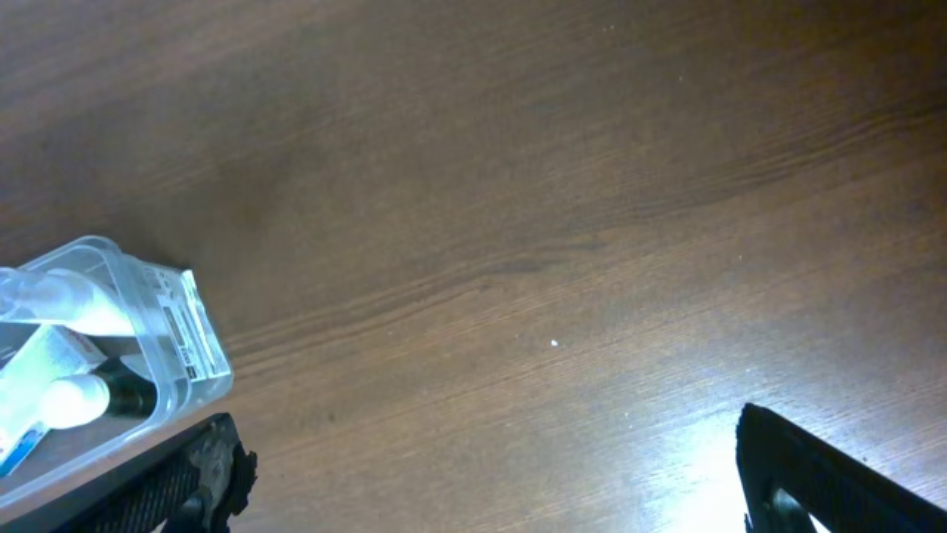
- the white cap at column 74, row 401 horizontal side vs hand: left
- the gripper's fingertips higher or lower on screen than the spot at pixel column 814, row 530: higher
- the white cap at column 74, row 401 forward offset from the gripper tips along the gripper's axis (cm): 15.1
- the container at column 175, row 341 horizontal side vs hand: left
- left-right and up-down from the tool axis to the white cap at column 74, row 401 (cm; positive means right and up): -23.6, -12.1
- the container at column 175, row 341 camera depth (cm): 33.5
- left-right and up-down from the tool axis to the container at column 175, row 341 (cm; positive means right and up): -20.8, -11.7
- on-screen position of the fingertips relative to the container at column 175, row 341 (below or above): below
